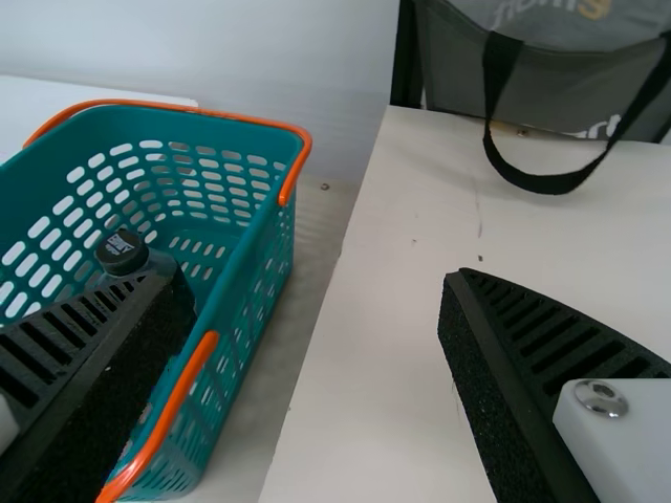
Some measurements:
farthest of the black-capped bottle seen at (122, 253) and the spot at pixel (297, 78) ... the spot at pixel (297, 78)
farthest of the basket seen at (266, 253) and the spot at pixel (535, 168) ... the spot at pixel (535, 168)
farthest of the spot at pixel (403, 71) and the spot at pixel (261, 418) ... the spot at pixel (403, 71)
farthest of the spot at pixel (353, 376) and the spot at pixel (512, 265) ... the spot at pixel (512, 265)
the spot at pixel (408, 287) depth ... 0.359m
